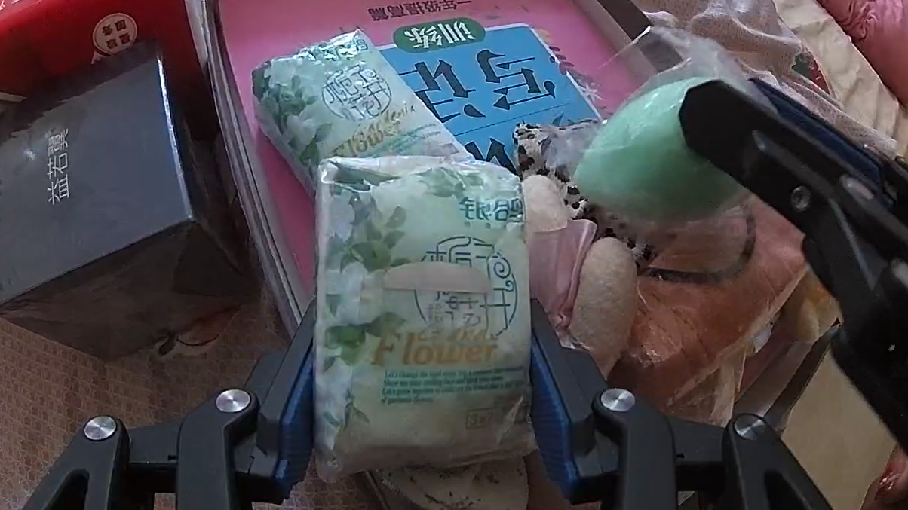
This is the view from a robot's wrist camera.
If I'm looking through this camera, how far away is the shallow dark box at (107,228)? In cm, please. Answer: I'd estimate 9.7 cm.
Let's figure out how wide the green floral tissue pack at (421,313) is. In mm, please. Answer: 47 mm, roughly.
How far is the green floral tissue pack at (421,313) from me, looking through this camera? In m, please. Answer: 0.095 m, roughly.
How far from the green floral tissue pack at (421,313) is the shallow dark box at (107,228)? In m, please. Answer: My estimate is 0.082 m.
